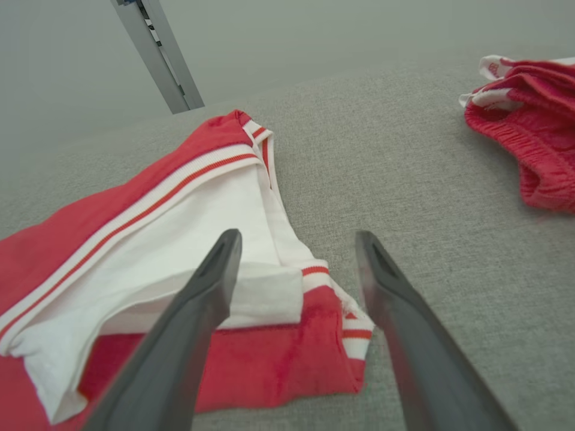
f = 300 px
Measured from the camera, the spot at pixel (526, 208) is 6.0 in away.
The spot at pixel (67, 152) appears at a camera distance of 13.3 in.
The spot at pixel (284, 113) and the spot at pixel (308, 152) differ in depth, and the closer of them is the spot at pixel (308, 152).
